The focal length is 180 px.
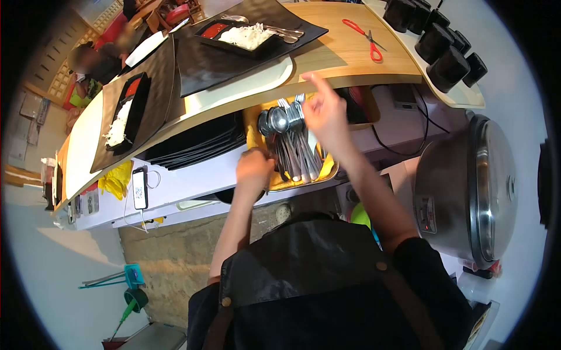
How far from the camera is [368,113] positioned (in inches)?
16.90

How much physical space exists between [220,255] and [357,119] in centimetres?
49.2

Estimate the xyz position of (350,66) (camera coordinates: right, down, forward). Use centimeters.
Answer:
(12.7, -21.2, 24.8)

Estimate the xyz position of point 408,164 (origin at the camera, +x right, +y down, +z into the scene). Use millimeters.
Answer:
(381, -62, 421)

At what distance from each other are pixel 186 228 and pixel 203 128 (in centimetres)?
123.4

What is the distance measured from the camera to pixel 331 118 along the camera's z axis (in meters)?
0.240

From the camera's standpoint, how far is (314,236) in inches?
9.89

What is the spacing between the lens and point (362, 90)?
0.429 meters

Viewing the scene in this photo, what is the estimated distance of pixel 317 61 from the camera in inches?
10.10

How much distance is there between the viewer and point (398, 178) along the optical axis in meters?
0.474

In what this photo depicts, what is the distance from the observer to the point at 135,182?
50.8 cm

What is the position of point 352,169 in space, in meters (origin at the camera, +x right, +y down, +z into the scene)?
(0.116, -0.026, 0.262)

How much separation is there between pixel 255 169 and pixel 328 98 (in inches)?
7.09

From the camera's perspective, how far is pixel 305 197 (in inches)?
52.49

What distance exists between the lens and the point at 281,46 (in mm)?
229
